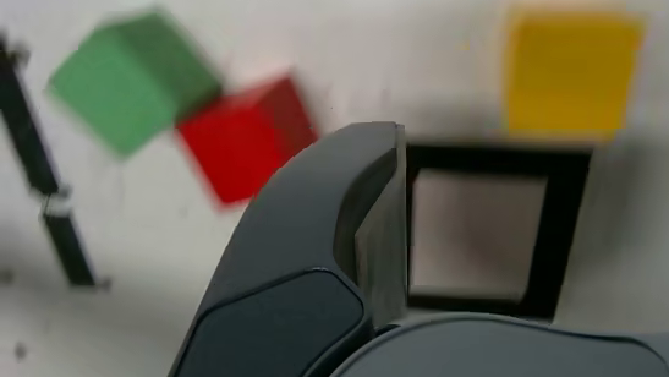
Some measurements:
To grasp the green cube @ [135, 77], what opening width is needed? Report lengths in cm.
5.2

